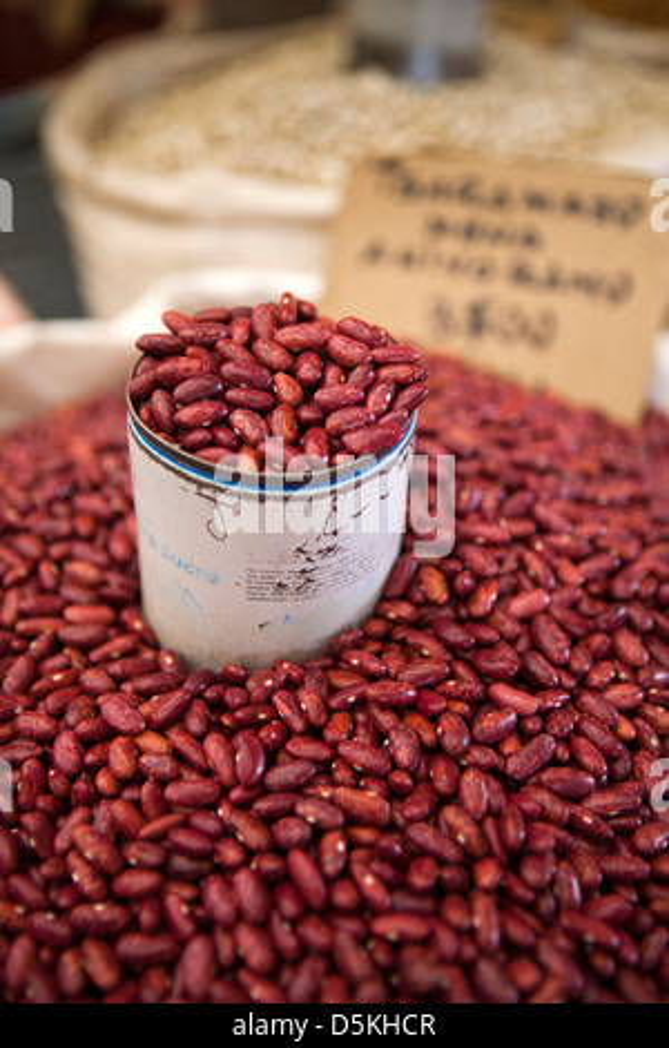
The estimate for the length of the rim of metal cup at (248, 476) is 7.0 centimetres.
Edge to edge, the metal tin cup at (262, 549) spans 7.3 centimetres.
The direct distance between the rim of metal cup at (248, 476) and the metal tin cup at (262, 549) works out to 2.5 centimetres.
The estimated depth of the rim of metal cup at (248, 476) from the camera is 33.9 centimetres.
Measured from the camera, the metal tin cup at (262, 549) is 35.5 centimetres away.
